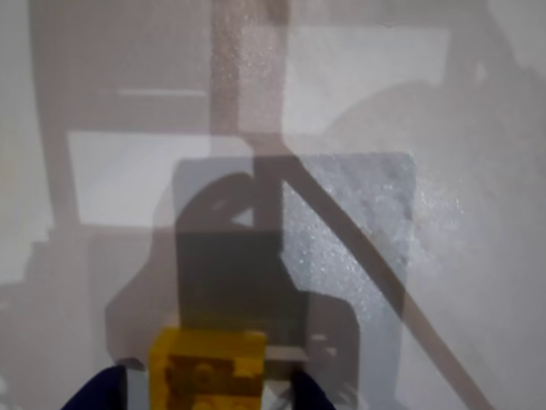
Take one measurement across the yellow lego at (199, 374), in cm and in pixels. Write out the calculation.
Real size ≈ 2.5 cm
Opposite edges: (149, 370), (262, 380)
Apparent size = √((262 - 149)² + (380 - 370)²) = 113 px
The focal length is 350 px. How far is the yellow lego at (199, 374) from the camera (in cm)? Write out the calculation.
Distance = focal length × real size / apparent size = 350 × 2.5 / 113 = 7.7 cm
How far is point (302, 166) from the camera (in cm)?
7.6
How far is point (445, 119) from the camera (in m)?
0.071
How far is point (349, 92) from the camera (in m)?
0.072
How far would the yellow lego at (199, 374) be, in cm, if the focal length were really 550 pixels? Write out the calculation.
Distance = focal length × real size / apparent size = 550 × 2.5 / 113 = 12.2 cm
